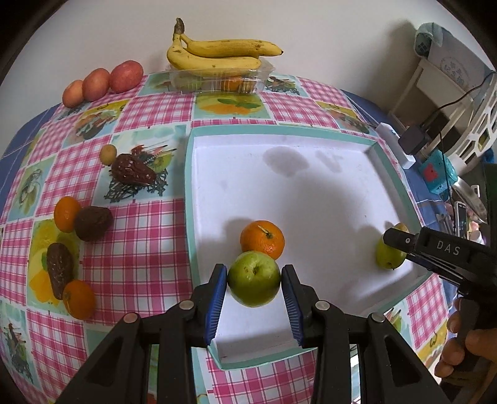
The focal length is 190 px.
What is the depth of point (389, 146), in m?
0.315
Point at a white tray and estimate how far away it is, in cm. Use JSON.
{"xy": [311, 186], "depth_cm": 21.4}
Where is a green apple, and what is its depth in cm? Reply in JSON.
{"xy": [254, 279], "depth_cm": 10.4}
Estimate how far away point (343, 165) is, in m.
0.244
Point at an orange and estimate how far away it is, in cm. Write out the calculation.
Location: (262, 238)
Opposite edges: (241, 232), (284, 243)
Size in pixels = √((284 − 241)² + (243 − 232)²) = 44 px
True size ≈ 3.6 cm
Distance from the camera = focal length × true size / size in pixels = 190 × 3.6 / 44 = 15.5 cm
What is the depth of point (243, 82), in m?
0.270
